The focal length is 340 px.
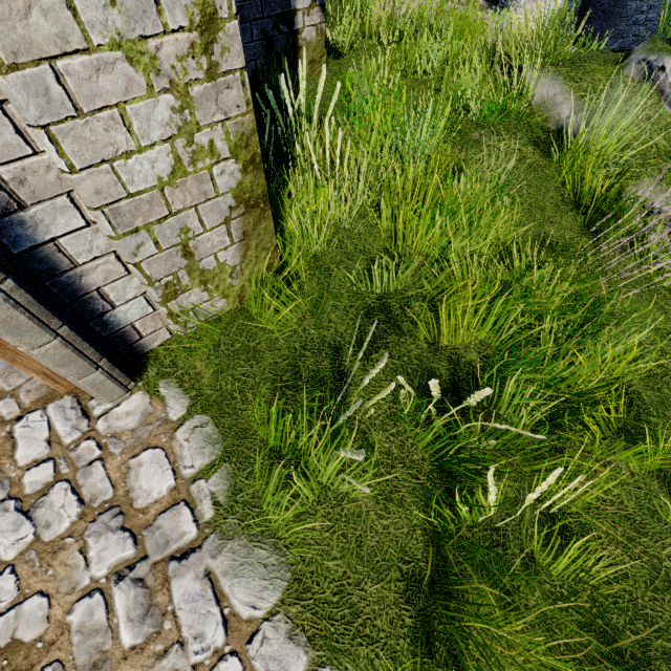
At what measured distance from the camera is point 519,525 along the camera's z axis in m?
2.00

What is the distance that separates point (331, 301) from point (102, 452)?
1924mm

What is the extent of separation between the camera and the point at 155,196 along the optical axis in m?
1.76

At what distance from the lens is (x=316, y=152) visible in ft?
12.1

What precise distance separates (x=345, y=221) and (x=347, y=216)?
11 cm

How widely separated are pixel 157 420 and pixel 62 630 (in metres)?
1.10

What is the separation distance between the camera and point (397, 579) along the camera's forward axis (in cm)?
185

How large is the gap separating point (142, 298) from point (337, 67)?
5.12 meters

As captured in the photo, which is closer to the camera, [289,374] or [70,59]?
[70,59]

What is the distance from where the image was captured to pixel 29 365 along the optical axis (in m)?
2.06

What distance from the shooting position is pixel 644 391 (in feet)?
8.25

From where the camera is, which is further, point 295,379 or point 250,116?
point 295,379

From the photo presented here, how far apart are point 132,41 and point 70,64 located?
25cm

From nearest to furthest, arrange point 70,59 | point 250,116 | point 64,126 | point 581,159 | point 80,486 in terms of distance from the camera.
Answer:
point 70,59 → point 64,126 → point 250,116 → point 80,486 → point 581,159

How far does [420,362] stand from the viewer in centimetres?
255

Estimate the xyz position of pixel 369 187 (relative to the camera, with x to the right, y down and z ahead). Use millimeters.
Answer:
(374, -1626, 3678)

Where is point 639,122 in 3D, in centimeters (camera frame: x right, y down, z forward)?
(333, -234, 368)

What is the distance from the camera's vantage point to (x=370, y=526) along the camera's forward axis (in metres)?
1.98

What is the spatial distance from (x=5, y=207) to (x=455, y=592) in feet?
9.41

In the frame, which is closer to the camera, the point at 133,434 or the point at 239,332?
the point at 133,434

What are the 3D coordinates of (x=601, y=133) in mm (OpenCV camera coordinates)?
(2859, -2171, 3609)

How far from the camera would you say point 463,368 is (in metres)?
2.57

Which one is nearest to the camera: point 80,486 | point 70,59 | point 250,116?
point 70,59
